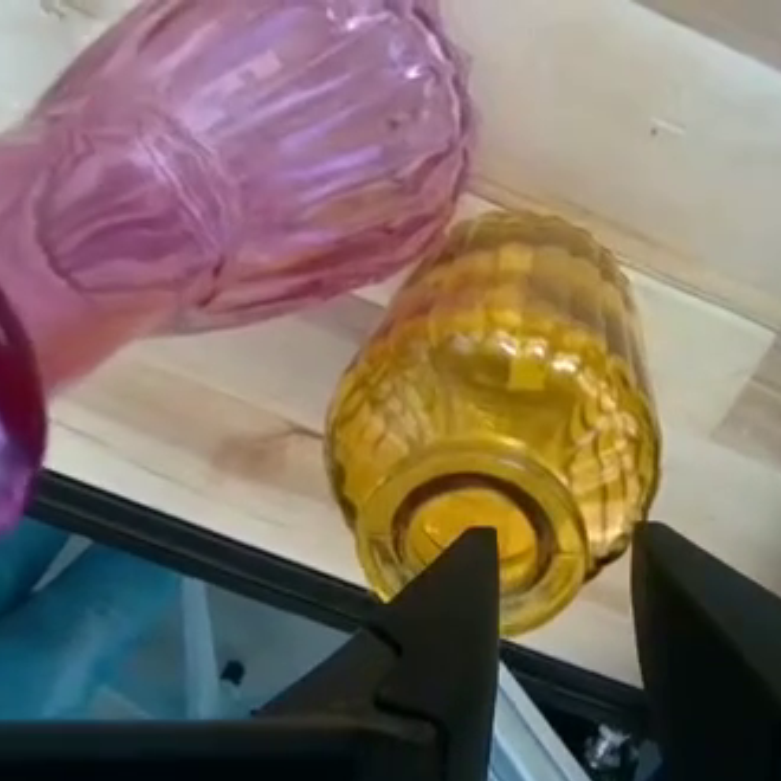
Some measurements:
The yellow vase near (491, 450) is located 0.019 m from the end effector's fingertips.
